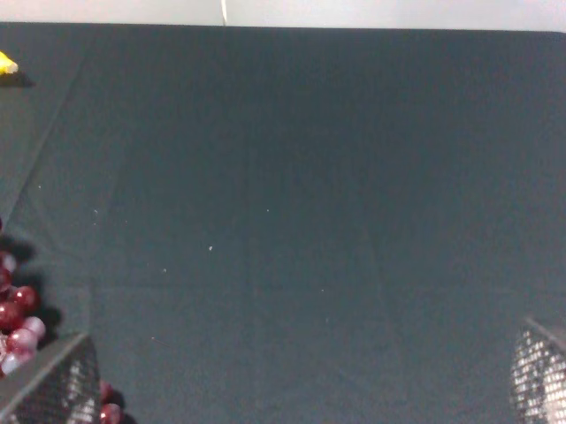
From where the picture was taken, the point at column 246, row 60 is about 61.7 cm away.
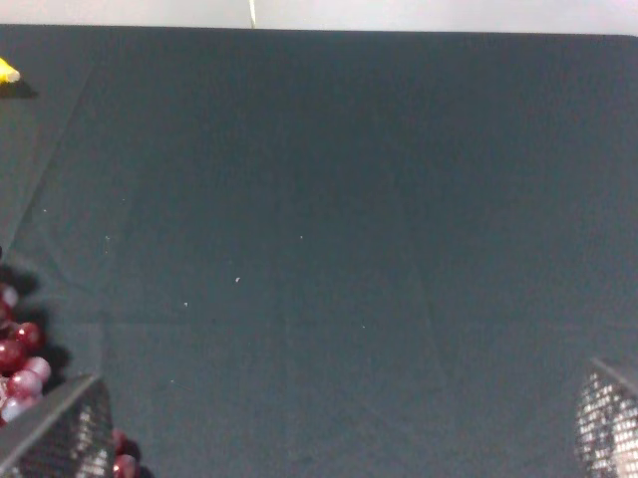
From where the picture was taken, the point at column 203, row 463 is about 35.6 cm away.
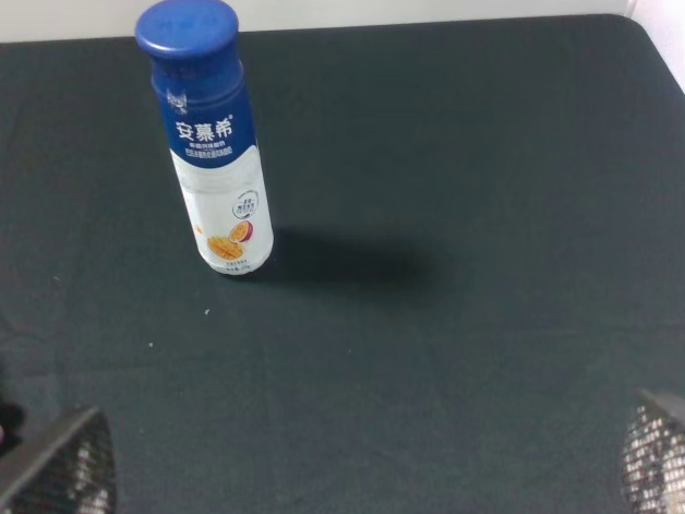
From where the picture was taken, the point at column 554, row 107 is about 58.1 cm away.
